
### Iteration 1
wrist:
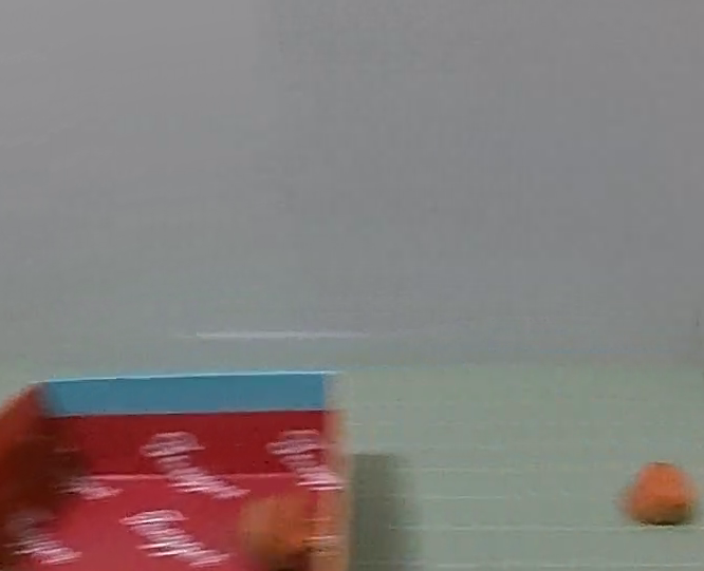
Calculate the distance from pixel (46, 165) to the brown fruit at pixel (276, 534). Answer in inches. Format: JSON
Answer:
{"estimate_in": 19.6}
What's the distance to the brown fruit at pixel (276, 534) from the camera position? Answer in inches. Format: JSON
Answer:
{"estimate_in": 12.2}
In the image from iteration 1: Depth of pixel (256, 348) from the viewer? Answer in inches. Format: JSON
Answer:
{"estimate_in": 26.8}
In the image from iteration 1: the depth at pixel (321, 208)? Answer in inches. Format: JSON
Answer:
{"estimate_in": 25.8}

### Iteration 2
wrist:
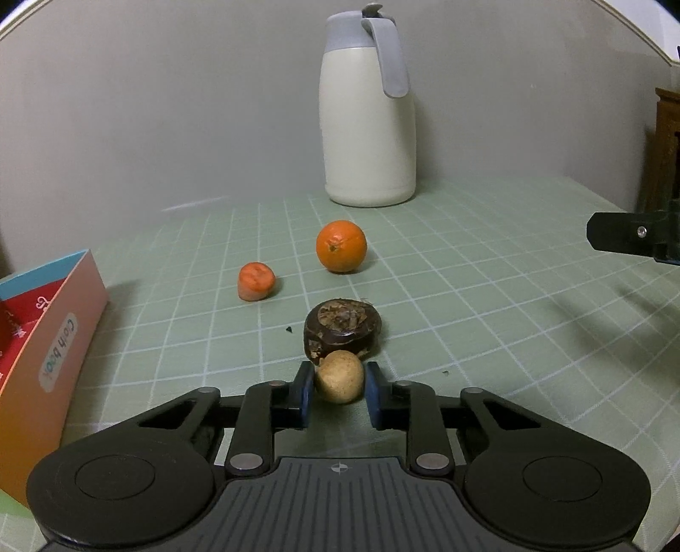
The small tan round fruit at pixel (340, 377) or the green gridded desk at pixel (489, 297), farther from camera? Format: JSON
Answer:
{"estimate": "green gridded desk"}
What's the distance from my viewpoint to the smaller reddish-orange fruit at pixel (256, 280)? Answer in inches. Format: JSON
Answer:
{"estimate_in": 9.4}
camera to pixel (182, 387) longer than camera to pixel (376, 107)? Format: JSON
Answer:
{"estimate": false}
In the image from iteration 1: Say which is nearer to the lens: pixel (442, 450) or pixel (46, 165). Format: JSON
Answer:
{"estimate": "pixel (442, 450)"}

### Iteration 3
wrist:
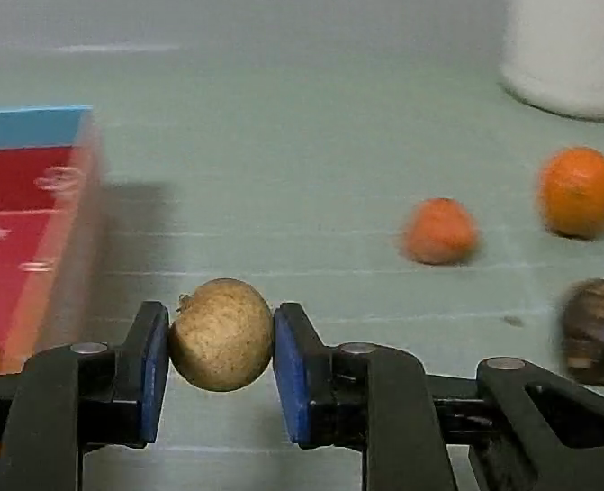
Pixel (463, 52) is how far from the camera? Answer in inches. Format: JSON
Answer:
{"estimate_in": 21.8}

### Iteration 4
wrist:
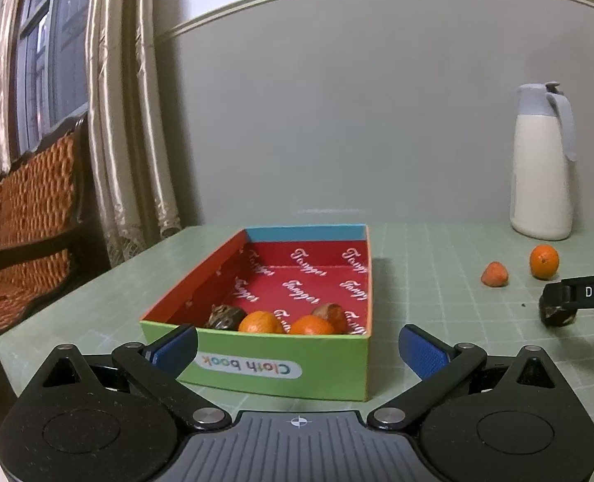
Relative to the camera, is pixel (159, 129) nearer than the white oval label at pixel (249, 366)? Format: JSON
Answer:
{"estimate": false}
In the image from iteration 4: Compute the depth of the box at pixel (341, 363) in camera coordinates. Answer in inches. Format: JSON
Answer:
{"estimate_in": 7.1}
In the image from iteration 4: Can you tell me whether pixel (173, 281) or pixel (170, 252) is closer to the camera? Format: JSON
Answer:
{"estimate": "pixel (173, 281)"}
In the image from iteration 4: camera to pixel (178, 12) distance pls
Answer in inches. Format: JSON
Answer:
{"estimate_in": 25.3}
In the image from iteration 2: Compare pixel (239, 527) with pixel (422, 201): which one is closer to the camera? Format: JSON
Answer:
{"estimate": "pixel (239, 527)"}
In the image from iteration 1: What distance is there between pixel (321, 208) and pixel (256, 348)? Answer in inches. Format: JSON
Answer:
{"estimate_in": 5.3}
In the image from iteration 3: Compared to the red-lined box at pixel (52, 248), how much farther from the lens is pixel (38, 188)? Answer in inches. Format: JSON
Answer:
{"estimate_in": 4.8}
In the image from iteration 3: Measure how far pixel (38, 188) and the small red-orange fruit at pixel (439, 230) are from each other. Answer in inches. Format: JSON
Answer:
{"estimate_in": 7.9}
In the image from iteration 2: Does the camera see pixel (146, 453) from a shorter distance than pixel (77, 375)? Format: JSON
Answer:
{"estimate": true}
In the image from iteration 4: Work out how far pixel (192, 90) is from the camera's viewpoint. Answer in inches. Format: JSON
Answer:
{"estimate_in": 27.0}
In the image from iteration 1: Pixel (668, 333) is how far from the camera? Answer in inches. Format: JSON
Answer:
{"estimate_in": 24.6}
